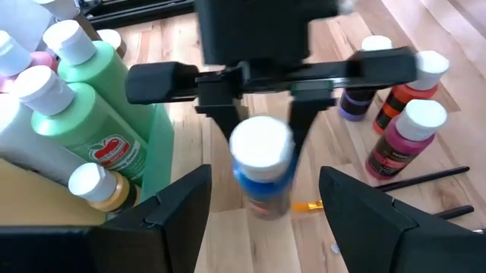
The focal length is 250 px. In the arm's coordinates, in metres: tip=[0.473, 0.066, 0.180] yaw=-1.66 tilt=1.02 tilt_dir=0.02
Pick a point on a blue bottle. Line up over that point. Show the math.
Blue bottle: at (261, 171)
Spot straight below the gripper: (267, 181)
Offset right in the image ≈ -0.001 m
Offset up in the image ≈ 0.003 m
Image right, in the arm's axes = (cos(yaw), sin(yaw)) = (cos(-1.66), sin(-1.66)) = (-0.089, -0.996)
Image up, in the arm's axes = (-sin(yaw), cos(yaw)) = (0.996, -0.089)
Move = offset right × image right + offset up × image up = -0.001 × (-0.089, -0.996) + 0.003 × (0.996, -0.089) = (0.003, 0.001) m
Target = tip + move = (0.473, 0.066) + (0.003, 0.001) = (0.476, 0.067) m
Distance to move = √(0.003² + 0.001²) = 0.003 m
Lined up before the move (within 0.02 m)? 0.003 < 0.02, so yes
